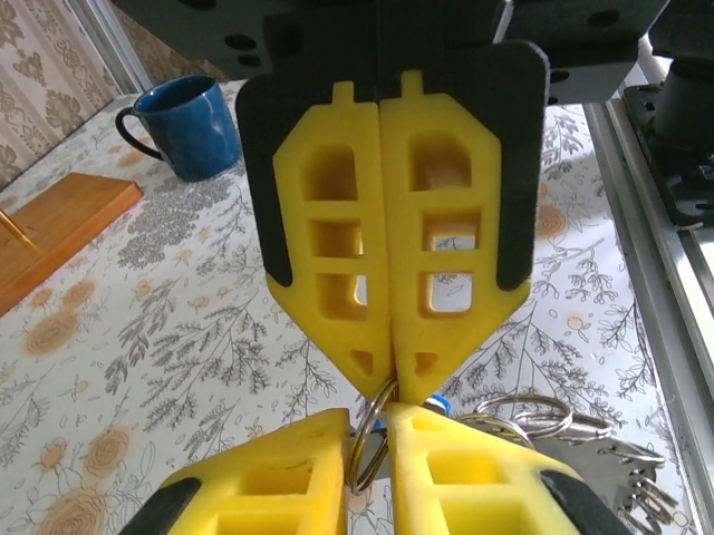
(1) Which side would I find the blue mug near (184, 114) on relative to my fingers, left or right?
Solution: Left.
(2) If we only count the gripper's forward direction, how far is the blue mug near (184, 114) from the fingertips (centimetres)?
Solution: 37.2 cm.
